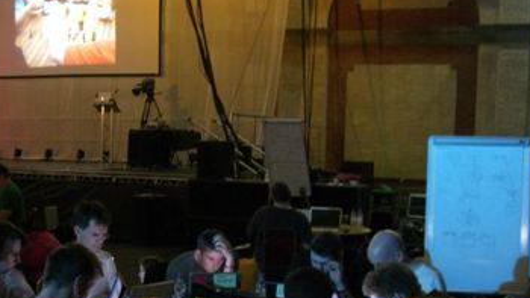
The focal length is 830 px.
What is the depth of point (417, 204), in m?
9.970
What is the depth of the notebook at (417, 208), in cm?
1000.0
